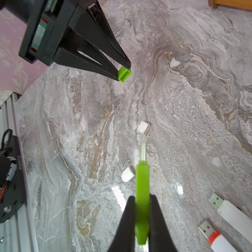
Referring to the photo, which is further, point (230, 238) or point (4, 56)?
point (4, 56)

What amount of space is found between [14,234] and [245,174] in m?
0.414

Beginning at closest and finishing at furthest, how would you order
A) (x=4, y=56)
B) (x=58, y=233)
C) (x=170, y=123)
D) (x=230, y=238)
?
(x=230, y=238)
(x=170, y=123)
(x=58, y=233)
(x=4, y=56)

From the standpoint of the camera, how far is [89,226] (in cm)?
23.1

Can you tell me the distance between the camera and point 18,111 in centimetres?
48.8

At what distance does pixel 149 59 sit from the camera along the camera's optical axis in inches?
11.39

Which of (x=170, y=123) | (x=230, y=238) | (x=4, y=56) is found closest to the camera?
(x=230, y=238)

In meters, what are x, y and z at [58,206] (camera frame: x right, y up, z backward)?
(-0.121, -0.137, -0.276)

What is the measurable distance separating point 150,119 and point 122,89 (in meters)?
0.097

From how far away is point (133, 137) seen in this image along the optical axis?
0.805ft

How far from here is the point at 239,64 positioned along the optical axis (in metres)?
0.196

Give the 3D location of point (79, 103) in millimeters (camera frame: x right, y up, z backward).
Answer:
(-109, 50, -351)

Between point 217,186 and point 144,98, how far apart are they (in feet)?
0.564

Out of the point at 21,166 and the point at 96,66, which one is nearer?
the point at 96,66

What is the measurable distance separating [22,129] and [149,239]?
1.555ft

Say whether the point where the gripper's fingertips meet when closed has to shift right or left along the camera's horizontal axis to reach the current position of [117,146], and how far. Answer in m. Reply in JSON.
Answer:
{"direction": "left", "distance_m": 0.024}

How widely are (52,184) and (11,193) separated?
0.370 ft

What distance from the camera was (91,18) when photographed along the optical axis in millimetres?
133

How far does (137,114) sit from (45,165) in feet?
0.760

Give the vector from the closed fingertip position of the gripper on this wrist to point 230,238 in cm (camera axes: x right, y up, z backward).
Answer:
(10.3, -6.4, -4.8)

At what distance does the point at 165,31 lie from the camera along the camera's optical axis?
0.295m

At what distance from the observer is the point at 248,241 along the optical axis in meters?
0.135

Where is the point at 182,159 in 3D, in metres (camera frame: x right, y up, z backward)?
(0.082, -0.044, -0.193)

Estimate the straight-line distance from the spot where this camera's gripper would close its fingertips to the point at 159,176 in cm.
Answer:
11.5

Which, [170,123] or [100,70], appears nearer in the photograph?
[100,70]

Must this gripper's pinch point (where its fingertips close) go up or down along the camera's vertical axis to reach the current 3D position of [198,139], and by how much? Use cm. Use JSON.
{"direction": "up", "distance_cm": 3.1}

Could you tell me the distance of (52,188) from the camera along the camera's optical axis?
0.299 metres
